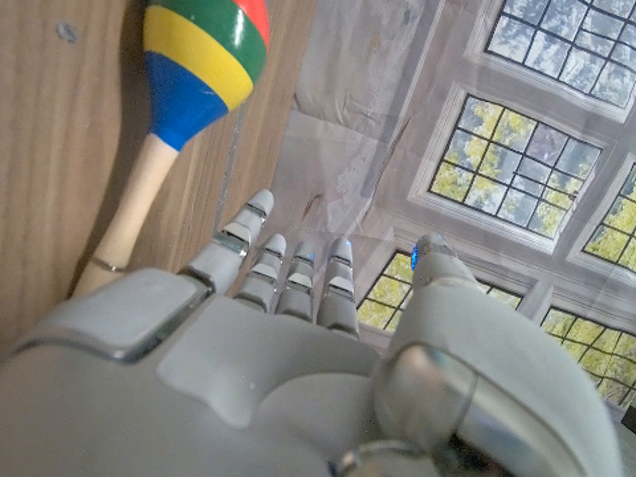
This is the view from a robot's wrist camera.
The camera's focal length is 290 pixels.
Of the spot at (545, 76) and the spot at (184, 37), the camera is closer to the spot at (184, 37).
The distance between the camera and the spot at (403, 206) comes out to 0.566m.
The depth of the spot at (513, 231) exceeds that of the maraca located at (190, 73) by 0.435m.
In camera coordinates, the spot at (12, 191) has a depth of 0.106m.
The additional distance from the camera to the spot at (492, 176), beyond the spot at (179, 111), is 0.407m.
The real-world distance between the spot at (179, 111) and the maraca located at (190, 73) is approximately 0.017m.
